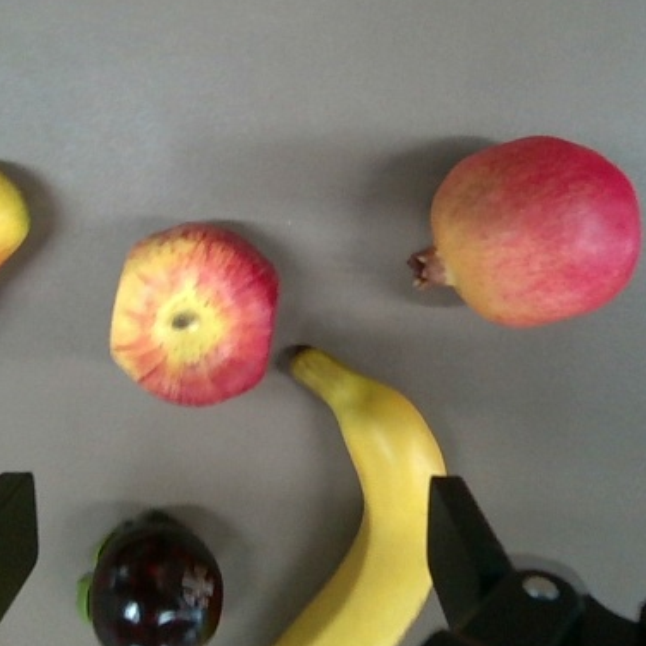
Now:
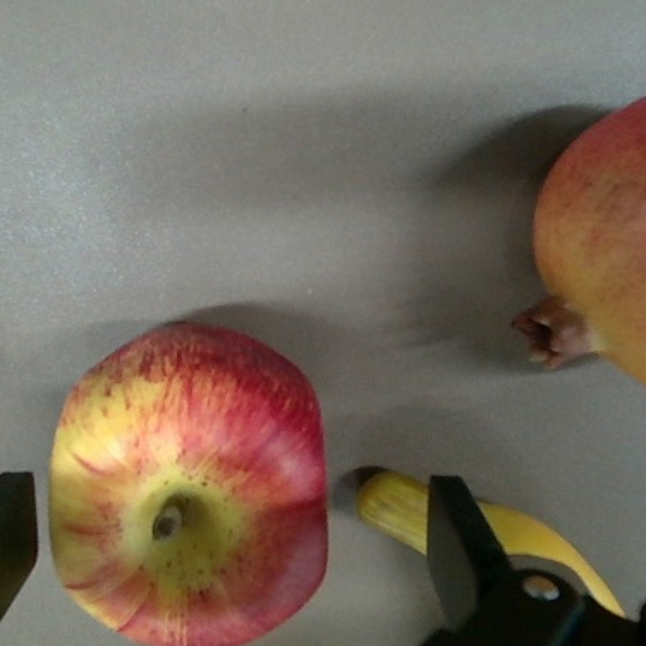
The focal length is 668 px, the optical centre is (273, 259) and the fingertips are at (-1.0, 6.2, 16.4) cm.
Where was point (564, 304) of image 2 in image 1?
[436, 252]
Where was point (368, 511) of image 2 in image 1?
[298, 369]
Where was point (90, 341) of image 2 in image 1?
[141, 226]
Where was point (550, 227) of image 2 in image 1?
[436, 204]
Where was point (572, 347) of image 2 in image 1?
[435, 277]
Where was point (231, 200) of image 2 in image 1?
[249, 153]
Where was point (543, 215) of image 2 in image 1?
[435, 196]
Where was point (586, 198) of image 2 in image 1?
[456, 189]
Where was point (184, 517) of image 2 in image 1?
[191, 322]
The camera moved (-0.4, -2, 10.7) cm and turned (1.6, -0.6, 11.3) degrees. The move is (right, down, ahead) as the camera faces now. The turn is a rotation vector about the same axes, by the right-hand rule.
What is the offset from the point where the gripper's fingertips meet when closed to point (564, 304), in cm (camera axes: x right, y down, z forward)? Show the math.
Same point in image 1: (436, 252)
Lens distortion: small
Without the rotation = (436, 252) rotated by (-1.6, 0.6, -11.3) degrees = (441, 238)
Disparity in x = 441 - 564 = -123 px
Pixels from centre = 441 - 273 = 168 px
Depth = (focal length * move right - pixels from centre * move ahead) / disparity = (668 * (-0.4) - 168 * 10.7) / (-123) = (-267.2 - 1797.6) / (-123) = -2064.8 / (-123) = 16.8 cm
Right of the camera = (x - centre x) * depth / focal length = (564 - 273) * 16.8 / 668 = 7.3 cm
Down from the camera = (y - centre y) * depth / focal length = (304 - 259) * 16.8 / 668 = 1.1 cm
Offset = (right, down, depth) - fingertips = (7.3, 1.1, 16.8) - (-1.0, 6.2, 16.4) = (8.3, -5.1, 0.4) cm
Between the fingers? no
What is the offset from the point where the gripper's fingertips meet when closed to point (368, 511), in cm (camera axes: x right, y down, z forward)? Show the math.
Same point in image 1: (298, 369)
Lens distortion: small
Without the rotation = (298, 369) rotated by (-1.6, 0.6, -11.3) degrees = (328, 380)
Disparity in y = 380 - 511 = -131 px
Pixels from centre = 380 - 259 = 121 px
Depth = (focal length * move down - pixels from centre * move ahead) / disparity = (668 * (-2) - 121 * 10.7) / (-131) = (-1336 - 1294.7) / (-131) = -2630.7 / (-131) = 20.1 cm
Right of the camera = (x - centre x) * depth / focal length = (368 - 273) * 20.1 / 668 = 2.9 cm
Down from the camera = (y - centre y) * depth / focal length = (511 - 259) * 20.1 / 668 = 7.6 cm
Offset = (right, down, depth) - fingertips = (2.9, 7.6, 20.1) - (-1.0, 6.2, 16.4) = (3.9, 1.4, 3.7) cm
Between the fingers? no
